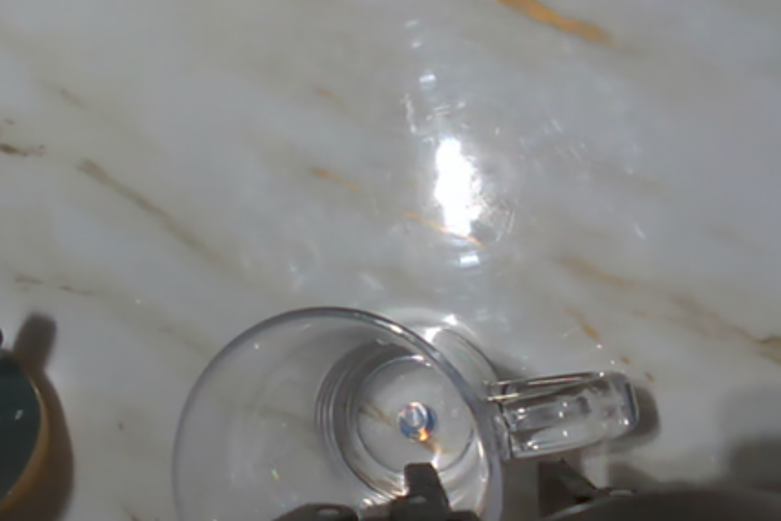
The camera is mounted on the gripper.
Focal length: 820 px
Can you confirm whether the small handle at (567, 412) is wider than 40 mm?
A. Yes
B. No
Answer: B
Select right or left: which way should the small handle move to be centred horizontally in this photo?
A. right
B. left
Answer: B
